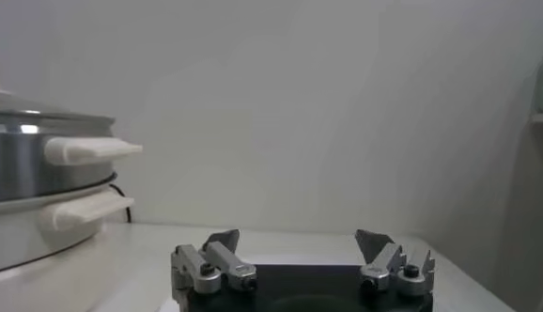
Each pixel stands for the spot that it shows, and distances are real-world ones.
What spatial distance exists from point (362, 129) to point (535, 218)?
44.1cm

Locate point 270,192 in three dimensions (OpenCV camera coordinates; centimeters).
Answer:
(-0.2, 7.7, 65.9)

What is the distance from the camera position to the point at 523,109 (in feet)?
2.059

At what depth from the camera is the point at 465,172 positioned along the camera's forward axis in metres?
0.644

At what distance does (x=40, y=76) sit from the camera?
0.665 meters

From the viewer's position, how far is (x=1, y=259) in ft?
0.861

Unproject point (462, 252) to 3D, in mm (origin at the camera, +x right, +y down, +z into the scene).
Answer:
(429, 216, 663)

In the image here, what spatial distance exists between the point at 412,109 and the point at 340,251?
1.078 ft

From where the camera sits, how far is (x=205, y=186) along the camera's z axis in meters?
0.662

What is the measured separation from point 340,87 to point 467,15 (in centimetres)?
29.3

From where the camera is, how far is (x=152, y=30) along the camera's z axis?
2.114 feet

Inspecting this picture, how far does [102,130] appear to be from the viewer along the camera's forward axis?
1.148 ft

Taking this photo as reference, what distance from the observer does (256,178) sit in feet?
2.155

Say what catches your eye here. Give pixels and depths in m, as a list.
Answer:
- steamer (18, 178): 0.263 m
